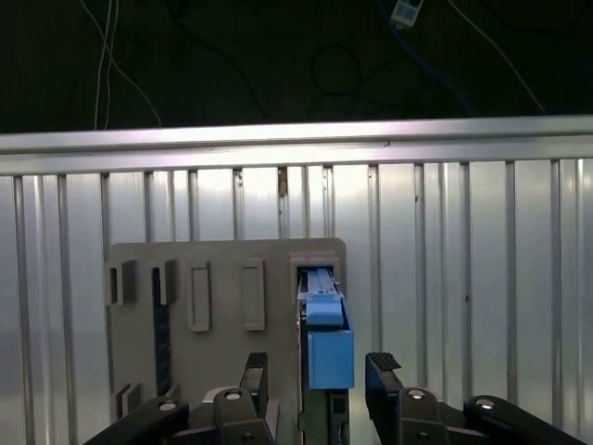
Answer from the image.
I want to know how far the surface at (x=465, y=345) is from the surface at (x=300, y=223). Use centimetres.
18 cm
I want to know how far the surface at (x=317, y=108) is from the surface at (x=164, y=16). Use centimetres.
56 cm
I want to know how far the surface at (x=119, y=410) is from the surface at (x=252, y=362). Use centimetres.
22 cm
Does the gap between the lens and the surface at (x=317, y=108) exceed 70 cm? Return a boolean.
true
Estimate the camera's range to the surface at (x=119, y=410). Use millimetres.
298 mm
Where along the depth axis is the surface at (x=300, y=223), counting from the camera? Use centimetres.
32 cm
